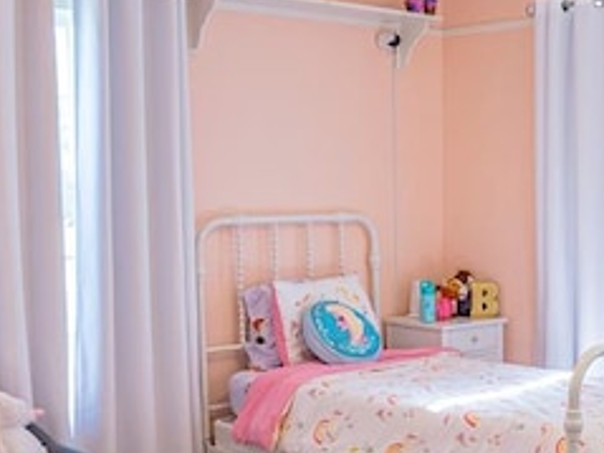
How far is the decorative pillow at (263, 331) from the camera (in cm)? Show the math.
Edges: (255, 284), (264, 370)
Real span ≈ 39.0 cm
Apparent span = sqrt((264 - 255)^2 + (370 - 284)^2) = 86 px
Focal length ≈ 1140 px
Depth = focal length * real span / apparent span = 1140 * 39.0 / 86 = 517.0 cm
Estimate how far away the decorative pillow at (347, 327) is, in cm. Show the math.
Edges: (302, 333), (381, 333)
Real span ≈ 35.7 cm
Apparent span = 381 - 302 = 79 px
Depth = focal length * real span / apparent span = 1140 * 35.7 / 79 = 515.2 cm
